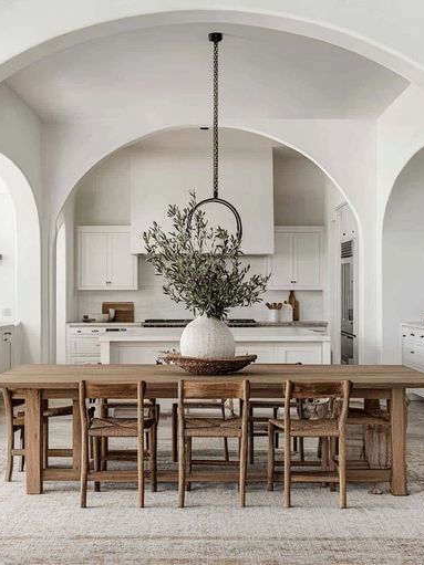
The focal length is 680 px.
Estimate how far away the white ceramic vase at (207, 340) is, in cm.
443.8
